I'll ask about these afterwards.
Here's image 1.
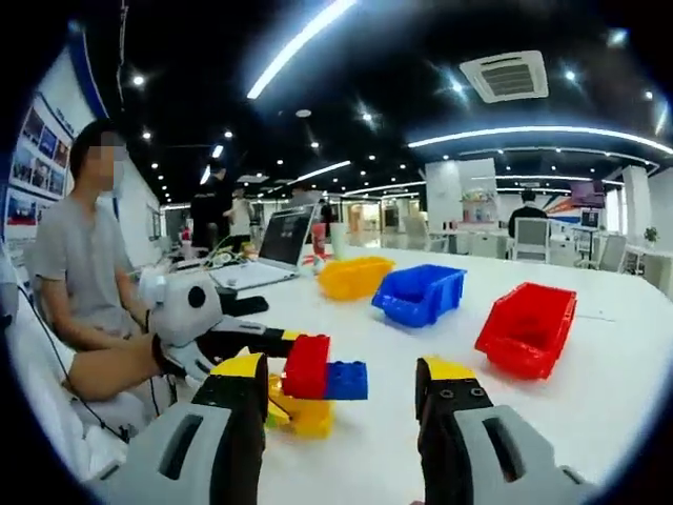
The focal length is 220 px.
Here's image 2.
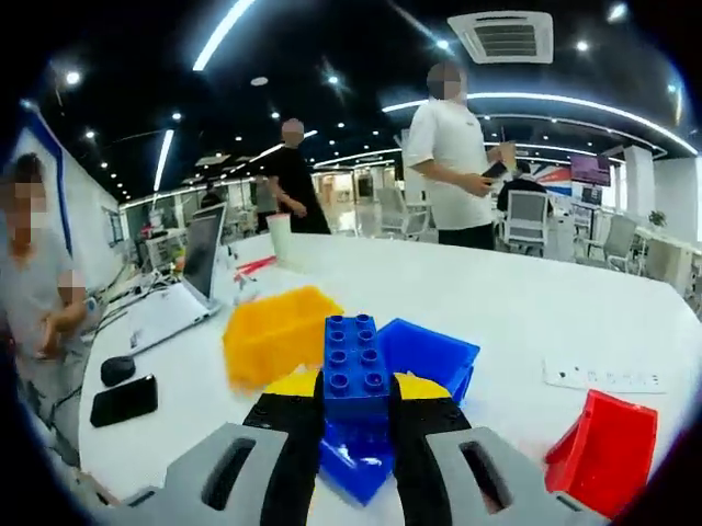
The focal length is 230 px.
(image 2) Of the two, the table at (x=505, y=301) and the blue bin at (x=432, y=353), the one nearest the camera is the blue bin.
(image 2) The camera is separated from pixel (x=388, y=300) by 0.48 m.
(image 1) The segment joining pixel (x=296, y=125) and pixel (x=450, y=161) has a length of 3.61 m.
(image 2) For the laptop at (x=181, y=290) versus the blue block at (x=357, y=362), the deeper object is the laptop.
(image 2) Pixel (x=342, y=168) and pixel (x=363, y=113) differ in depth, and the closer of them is pixel (x=363, y=113).
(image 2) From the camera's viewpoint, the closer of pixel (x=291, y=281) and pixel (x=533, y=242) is pixel (x=291, y=281).
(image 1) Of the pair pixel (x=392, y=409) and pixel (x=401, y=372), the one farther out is pixel (x=401, y=372).
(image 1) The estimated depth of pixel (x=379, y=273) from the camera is 0.52 m.
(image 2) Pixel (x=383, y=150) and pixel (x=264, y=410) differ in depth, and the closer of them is pixel (x=264, y=410).
